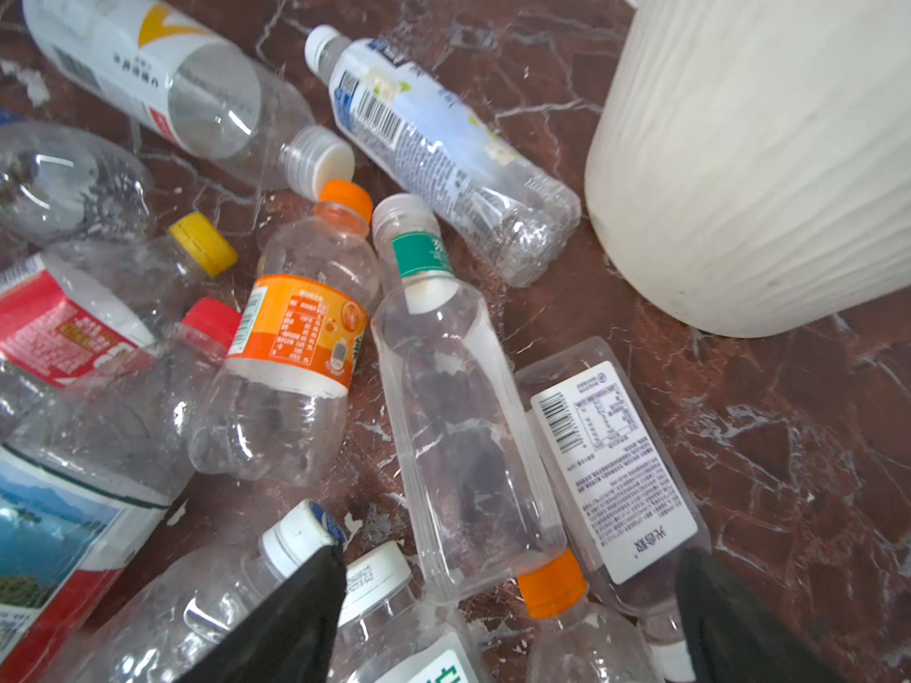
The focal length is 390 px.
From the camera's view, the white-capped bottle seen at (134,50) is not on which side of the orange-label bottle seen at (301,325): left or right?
right
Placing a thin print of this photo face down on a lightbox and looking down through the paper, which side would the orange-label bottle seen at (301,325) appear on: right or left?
right
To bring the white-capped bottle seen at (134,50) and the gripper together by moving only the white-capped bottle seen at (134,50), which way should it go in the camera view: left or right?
right
